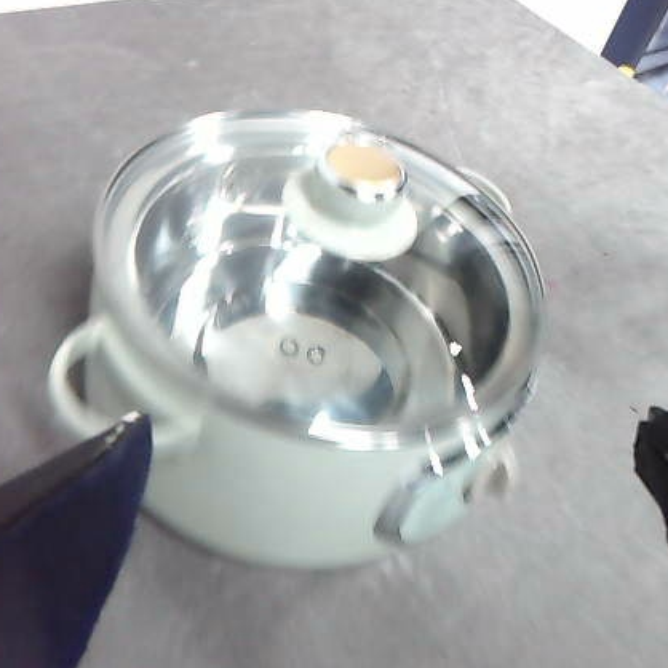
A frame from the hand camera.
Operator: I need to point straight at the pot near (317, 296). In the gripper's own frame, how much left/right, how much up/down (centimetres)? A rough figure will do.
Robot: Move the gripper 6 centimetres left and 11 centimetres down.
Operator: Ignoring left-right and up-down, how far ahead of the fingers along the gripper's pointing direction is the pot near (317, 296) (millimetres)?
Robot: 352 millimetres along the approach axis.
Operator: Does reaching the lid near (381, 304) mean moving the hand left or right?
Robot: For the lid near (381, 304), it's left.
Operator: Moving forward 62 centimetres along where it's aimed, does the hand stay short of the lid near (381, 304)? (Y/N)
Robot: N
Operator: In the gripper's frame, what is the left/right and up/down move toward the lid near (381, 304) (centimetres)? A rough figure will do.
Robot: Move 1 centimetre left and 12 centimetres down.
